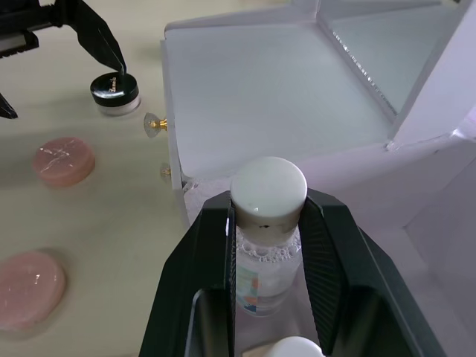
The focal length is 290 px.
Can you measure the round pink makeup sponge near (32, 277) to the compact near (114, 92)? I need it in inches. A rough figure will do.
approx. 8 in
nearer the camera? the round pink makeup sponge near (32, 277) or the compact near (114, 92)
the round pink makeup sponge
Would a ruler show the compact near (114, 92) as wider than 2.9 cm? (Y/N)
Y
